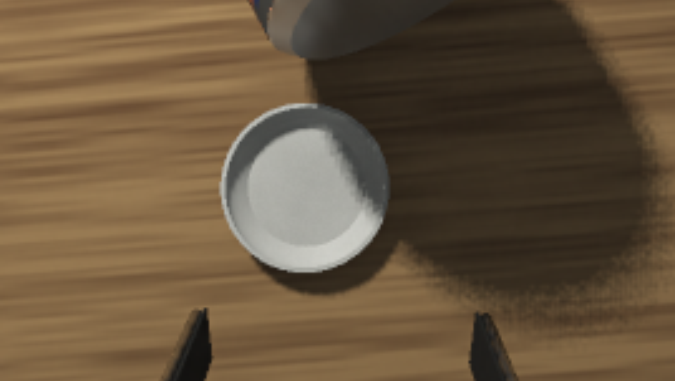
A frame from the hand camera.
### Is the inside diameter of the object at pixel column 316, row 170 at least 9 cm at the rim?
nope

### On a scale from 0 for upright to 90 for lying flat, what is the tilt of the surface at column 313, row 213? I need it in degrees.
90

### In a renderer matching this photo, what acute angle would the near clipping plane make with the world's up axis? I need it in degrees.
88

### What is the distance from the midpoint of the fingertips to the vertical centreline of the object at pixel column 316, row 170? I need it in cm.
4

